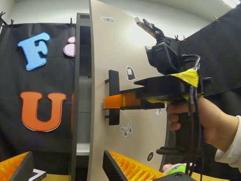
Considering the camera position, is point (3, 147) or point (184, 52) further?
point (184, 52)

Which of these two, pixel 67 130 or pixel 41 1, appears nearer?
pixel 67 130

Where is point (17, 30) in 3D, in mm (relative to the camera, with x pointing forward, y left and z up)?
(882, 843, 613)

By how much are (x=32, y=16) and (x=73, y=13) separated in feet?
1.877

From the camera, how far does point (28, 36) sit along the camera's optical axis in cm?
90.7

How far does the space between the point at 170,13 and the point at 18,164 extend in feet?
8.250

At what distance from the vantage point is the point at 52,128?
76.2 centimetres

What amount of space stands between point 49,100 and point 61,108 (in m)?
0.101

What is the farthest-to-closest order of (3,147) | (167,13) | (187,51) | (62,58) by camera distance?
(167,13) > (187,51) > (62,58) > (3,147)

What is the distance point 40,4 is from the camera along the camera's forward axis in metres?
1.464

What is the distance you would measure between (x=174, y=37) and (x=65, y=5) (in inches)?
61.19

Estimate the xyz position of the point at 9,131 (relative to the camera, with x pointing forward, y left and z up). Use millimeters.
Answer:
(662, 681, -316)

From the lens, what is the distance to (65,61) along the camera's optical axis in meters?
0.953

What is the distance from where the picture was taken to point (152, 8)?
181.9cm

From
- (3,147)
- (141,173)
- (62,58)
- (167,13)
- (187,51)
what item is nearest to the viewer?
(141,173)

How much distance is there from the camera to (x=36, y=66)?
2.814 ft

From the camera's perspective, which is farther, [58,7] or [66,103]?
[58,7]

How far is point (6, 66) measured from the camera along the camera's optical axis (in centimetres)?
75.5

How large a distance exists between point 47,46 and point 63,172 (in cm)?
107.3

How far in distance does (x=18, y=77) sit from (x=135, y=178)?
100.6 cm

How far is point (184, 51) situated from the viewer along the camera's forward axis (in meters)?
1.419

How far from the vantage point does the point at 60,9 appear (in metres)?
1.524

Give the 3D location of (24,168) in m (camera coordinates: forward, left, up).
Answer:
(0.091, 0.081, -0.086)
